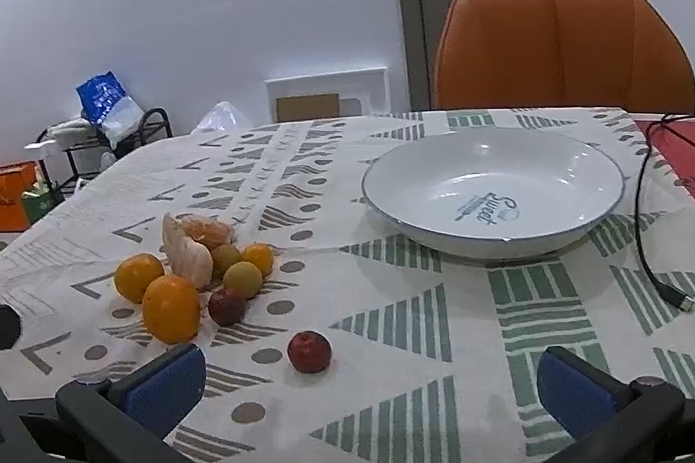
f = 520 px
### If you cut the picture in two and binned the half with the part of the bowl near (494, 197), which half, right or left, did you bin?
Right

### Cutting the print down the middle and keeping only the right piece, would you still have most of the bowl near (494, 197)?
Yes

